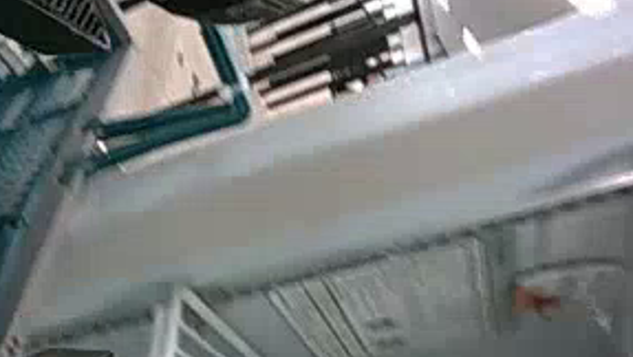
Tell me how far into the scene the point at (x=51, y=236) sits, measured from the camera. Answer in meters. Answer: 0.245 meters
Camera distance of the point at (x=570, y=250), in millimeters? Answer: 309 millimeters
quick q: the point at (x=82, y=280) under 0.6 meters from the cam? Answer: Yes
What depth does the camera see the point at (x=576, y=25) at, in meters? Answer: 0.234 meters
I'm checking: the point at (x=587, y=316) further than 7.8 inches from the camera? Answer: Yes
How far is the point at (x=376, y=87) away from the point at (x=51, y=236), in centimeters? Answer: 18.9 centimeters
